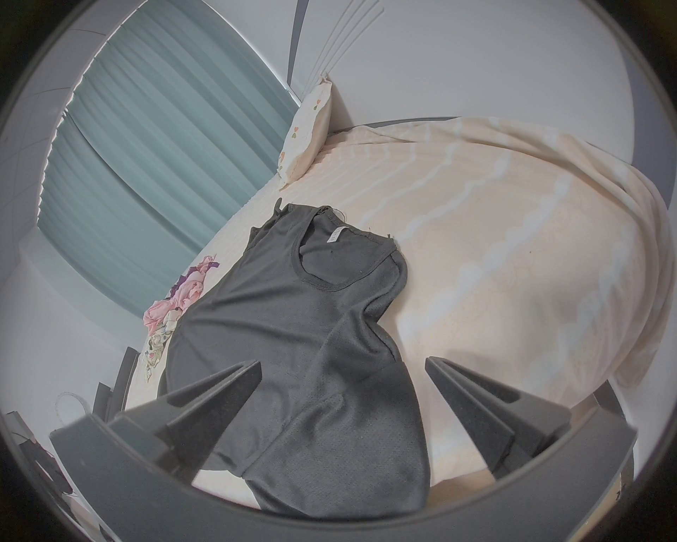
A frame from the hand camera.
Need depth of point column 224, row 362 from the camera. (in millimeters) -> 220
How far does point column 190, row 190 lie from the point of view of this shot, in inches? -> 49.5
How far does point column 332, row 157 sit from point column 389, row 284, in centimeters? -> 56.2
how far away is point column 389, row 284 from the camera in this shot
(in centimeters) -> 14.4
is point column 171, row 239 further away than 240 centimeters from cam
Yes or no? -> no
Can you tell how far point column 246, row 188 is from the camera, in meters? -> 1.440
